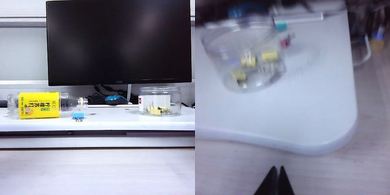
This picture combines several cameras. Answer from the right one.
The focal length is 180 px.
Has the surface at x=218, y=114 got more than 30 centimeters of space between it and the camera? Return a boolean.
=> false
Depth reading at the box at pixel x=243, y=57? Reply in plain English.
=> The box at pixel x=243, y=57 sits about 22.3 centimeters away.
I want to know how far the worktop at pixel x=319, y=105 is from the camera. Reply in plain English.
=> Looks like 21.3 centimeters.
